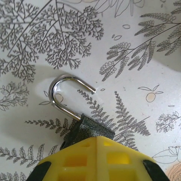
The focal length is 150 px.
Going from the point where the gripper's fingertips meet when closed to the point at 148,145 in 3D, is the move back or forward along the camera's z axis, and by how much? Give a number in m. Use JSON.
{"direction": "forward", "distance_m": 0.031}

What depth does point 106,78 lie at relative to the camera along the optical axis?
0.360 feet

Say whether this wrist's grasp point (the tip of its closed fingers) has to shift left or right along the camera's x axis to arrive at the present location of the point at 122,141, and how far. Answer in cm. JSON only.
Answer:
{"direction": "right", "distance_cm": 2.2}

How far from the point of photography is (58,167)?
2.35 inches

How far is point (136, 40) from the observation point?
0.357 feet

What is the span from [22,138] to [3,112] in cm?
2.3

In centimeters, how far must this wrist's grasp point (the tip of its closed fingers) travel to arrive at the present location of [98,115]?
2.5

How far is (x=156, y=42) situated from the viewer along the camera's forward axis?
11.1 centimetres

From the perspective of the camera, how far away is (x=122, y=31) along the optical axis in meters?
0.106

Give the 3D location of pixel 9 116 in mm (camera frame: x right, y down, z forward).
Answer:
(-56, 18, 103)

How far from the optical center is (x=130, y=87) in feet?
0.373

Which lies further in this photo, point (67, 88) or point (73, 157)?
point (67, 88)

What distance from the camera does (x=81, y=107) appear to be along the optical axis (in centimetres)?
11.0

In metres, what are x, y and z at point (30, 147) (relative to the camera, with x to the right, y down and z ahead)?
(-0.044, 0.042, 0.109)

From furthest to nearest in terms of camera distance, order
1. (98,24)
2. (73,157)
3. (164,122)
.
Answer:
(164,122) → (98,24) → (73,157)

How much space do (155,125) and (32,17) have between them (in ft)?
0.405

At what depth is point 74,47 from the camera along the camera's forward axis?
0.337 feet

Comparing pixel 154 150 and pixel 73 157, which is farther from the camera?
pixel 154 150

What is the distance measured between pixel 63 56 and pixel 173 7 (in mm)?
91

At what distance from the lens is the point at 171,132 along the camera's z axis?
0.415 ft

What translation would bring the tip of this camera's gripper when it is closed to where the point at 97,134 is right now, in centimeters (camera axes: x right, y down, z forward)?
(0.1, -0.2, 1.4)

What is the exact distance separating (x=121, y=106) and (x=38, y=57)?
7.1 centimetres

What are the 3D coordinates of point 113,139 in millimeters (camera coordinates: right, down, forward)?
(19, 40, 119)

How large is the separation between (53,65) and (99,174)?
0.245 ft

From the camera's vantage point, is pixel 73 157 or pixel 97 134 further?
pixel 97 134

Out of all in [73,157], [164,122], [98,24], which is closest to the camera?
[73,157]

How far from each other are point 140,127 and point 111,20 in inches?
3.42
